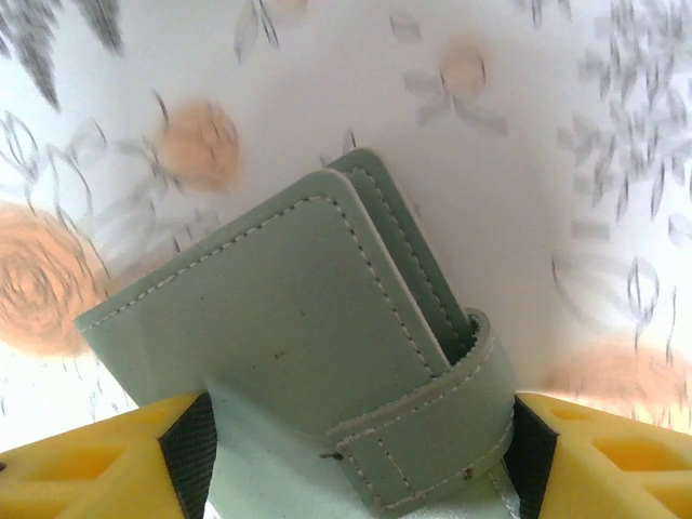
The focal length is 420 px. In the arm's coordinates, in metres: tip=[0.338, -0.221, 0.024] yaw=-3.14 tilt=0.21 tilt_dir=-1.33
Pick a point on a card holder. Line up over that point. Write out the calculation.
Card holder: at (292, 324)
Where the gripper would land: (357, 414)
Error right in the picture: about -0.011 m
Error up in the picture: about 0.027 m
Picture right, in the arm's axes = (cos(yaw), sin(yaw)) = (cos(-3.14), sin(-3.14)) = (-1.000, -0.002)
Picture up, in the arm's axes = (-sin(yaw), cos(yaw)) = (0.002, -1.000)
Move = error right * picture right + error up * picture up = -0.011 * (-1.000, -0.002) + 0.027 * (0.002, -1.000) = (0.011, -0.027) m
Target = tip + move = (0.338, -0.221) + (0.011, -0.027) = (0.349, -0.248) m
Distance to move = sqrt(0.011^2 + (-0.027)^2) = 0.029 m
Lined up already (within 0.02 m)? 0.029 >= 0.02, so no
